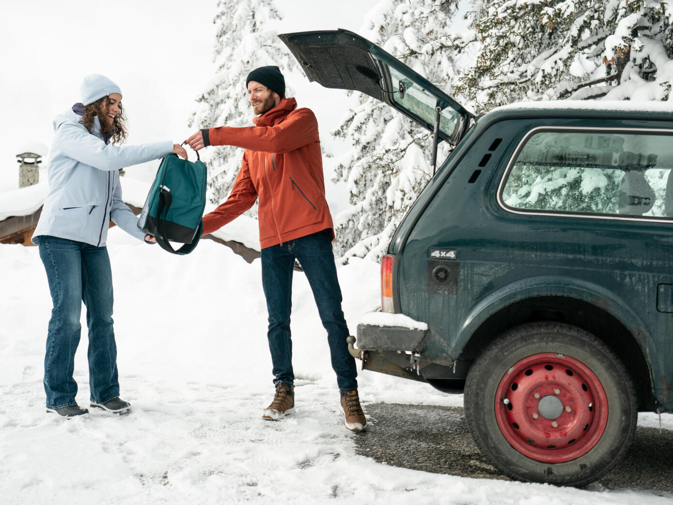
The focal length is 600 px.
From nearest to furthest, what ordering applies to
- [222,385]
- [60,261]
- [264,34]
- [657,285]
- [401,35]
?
[657,285] → [60,261] → [222,385] → [401,35] → [264,34]

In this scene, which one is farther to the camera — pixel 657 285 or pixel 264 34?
pixel 264 34

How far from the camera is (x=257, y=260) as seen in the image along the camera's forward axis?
8313 mm

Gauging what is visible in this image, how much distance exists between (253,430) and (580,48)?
878 centimetres

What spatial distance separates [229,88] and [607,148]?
18.6m

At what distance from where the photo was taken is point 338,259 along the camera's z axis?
1731 centimetres

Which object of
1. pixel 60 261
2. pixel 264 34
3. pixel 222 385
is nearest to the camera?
pixel 60 261

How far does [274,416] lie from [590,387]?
1.97 metres

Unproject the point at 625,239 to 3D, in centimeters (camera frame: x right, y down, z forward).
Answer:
(140, -6, 299)

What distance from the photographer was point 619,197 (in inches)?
121

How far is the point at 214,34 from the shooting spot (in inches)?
823

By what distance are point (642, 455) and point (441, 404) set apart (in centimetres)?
148

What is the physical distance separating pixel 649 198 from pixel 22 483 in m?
3.29

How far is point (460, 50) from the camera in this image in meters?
13.5

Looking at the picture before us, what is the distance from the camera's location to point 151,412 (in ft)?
13.3

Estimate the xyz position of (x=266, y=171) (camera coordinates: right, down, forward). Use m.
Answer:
(-0.48, -0.55, 4.07)

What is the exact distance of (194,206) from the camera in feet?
13.1

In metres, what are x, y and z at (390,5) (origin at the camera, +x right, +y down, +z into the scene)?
(1.38, -6.42, 15.74)

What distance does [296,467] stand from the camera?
3090mm

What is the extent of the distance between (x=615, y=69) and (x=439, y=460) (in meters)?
8.48

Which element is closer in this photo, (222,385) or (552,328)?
(552,328)

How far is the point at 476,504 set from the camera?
2.70m

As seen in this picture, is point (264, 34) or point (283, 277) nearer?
point (283, 277)
